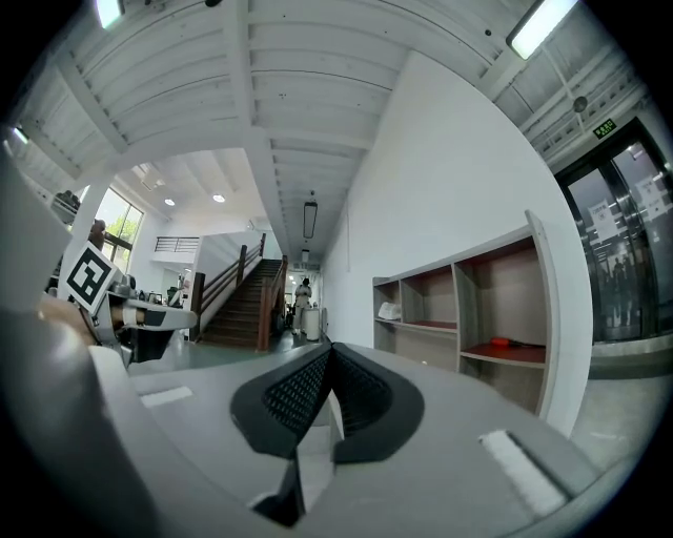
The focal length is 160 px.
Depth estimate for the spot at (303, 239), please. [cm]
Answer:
about 411 centimeters
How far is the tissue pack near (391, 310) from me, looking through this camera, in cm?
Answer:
about 83 centimeters
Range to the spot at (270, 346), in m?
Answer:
about 2.82 meters
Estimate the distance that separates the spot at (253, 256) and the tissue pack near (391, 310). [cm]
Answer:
about 595 centimeters
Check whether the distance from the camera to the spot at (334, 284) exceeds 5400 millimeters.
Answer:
no
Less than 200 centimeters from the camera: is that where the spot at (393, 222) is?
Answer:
yes
